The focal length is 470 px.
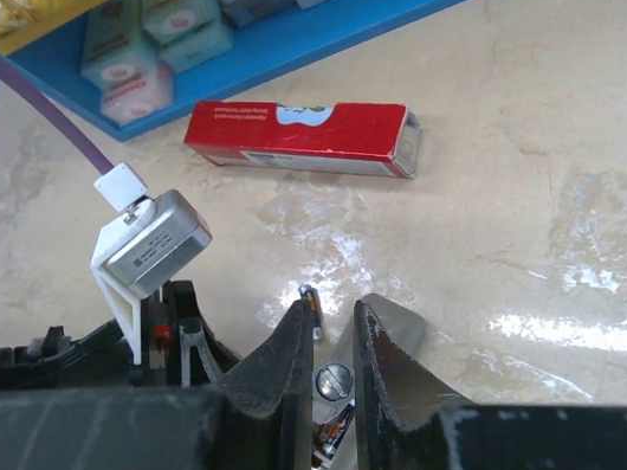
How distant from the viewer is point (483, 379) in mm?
273

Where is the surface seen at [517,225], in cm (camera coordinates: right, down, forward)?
(13.2, -0.6, 29.5)

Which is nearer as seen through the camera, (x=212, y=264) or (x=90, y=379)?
(x=90, y=379)

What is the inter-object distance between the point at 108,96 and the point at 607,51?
43.2 cm

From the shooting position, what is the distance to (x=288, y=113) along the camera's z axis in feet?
1.153

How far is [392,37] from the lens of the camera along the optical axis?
393mm

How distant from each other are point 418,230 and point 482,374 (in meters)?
0.106

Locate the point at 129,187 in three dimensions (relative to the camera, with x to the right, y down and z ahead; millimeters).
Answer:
(-88, -23, 229)

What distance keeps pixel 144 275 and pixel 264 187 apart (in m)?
0.208

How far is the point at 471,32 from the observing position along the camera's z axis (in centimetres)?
36.1

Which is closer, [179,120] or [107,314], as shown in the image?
[107,314]

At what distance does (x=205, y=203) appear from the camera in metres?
0.422

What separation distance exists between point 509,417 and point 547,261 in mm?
281

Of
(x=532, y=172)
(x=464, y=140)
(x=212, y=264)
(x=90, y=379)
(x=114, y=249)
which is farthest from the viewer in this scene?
(x=212, y=264)

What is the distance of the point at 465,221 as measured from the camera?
31.1cm

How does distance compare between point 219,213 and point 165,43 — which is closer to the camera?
point 219,213

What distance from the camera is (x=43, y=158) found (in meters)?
0.561

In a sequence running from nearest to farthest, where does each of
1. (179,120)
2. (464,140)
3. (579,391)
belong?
(579,391) → (464,140) → (179,120)

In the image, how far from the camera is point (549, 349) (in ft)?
0.861

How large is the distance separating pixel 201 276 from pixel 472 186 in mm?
229

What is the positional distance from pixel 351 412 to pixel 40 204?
437 millimetres

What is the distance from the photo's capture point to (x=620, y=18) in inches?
12.27

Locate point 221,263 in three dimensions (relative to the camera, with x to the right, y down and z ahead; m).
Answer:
(-0.076, 0.024, 0.391)
